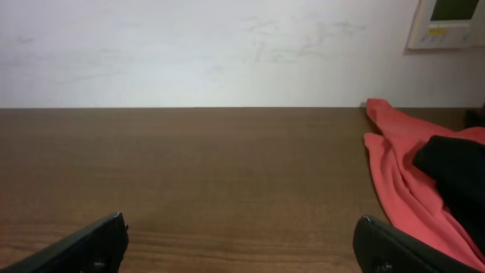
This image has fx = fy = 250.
1. What forward distance along the tool axis separates the fingertips from the dark garment at column 450, row 158?
about 22.0 cm
2. What's the lateral misalignment of the dark garment at column 450, row 158 relative to the jaws?
right by 28.5 cm
